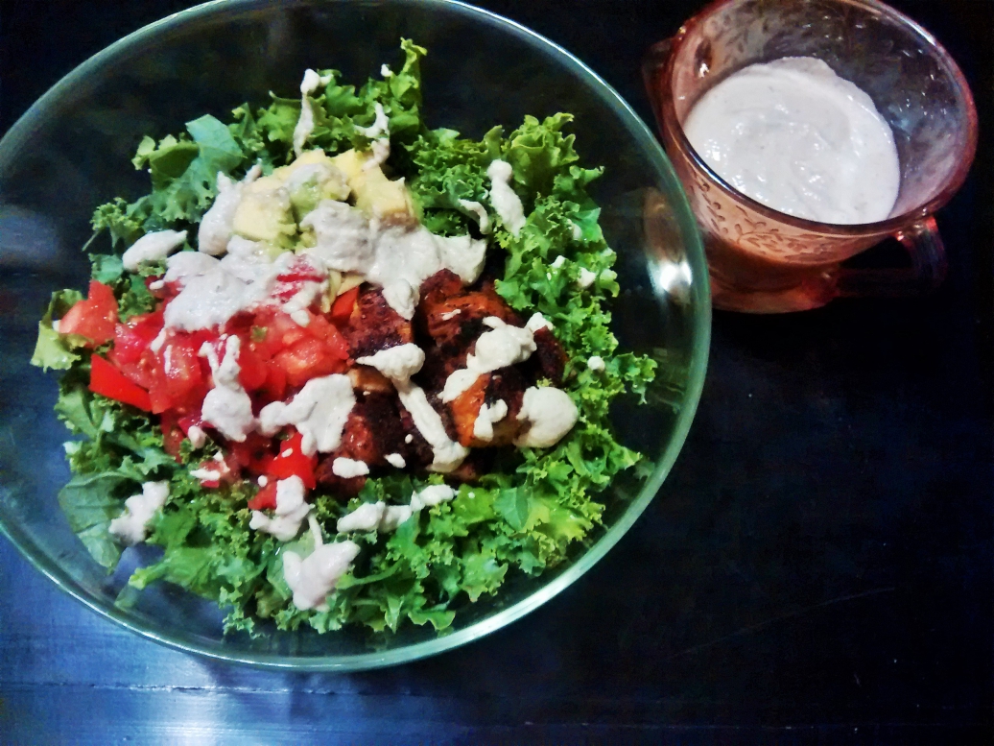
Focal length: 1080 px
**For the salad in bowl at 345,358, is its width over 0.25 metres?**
no

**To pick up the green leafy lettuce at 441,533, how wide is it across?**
My estimate is 0.204 metres.

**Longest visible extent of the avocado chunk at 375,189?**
Maybe 0.032 metres.

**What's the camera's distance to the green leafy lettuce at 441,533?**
It's roughly 0.341 metres from the lens.

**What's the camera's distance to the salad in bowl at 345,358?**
About 0.345 metres.

